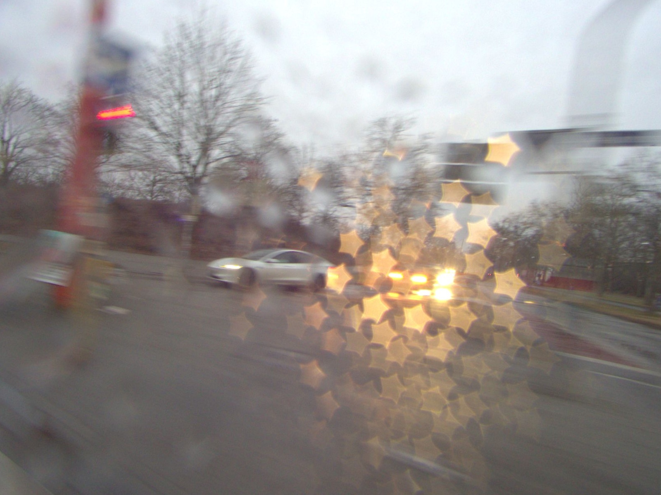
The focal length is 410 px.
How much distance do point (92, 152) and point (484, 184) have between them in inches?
442

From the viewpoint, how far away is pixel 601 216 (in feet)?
17.5

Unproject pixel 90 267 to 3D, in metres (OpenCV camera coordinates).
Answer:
(-2.67, 0.21, 4.49)

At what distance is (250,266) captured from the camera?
1310 centimetres

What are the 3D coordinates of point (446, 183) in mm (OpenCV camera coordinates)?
(3917, -2090, 13932)

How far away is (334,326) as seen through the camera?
8512 millimetres

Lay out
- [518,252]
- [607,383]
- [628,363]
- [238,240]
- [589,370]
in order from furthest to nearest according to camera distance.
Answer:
1. [518,252]
2. [238,240]
3. [628,363]
4. [589,370]
5. [607,383]

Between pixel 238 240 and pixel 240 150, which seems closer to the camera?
pixel 240 150

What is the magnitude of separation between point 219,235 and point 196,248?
376cm

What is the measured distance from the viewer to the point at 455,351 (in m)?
7.53

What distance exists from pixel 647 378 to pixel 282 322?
6.76 metres

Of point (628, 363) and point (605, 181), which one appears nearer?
point (605, 181)

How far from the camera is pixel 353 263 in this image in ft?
176

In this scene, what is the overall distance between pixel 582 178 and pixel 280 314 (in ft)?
20.2

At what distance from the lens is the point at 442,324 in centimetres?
1032

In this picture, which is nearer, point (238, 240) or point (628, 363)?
point (628, 363)

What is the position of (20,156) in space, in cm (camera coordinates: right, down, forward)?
(-2308, -648, 3019)

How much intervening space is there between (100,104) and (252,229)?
27904mm

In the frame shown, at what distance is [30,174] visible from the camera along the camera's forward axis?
33.5 meters

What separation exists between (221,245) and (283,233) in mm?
9807

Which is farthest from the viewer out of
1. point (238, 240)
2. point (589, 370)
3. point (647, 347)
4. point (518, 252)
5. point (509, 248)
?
point (509, 248)

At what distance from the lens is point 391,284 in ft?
81.9

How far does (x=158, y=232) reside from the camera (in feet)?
80.1
